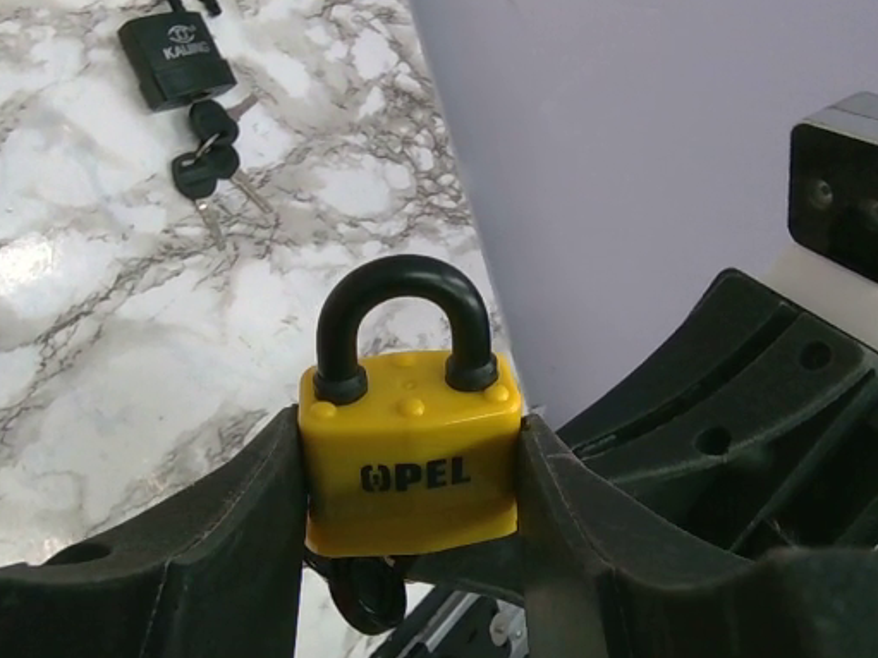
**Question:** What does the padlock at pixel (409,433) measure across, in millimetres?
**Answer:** 43 millimetres, roughly.

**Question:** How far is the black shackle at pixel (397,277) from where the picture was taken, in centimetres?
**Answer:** It's about 12.0 centimetres away.

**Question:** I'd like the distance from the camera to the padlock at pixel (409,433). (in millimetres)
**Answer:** The camera is 127 millimetres from the padlock at pixel (409,433).

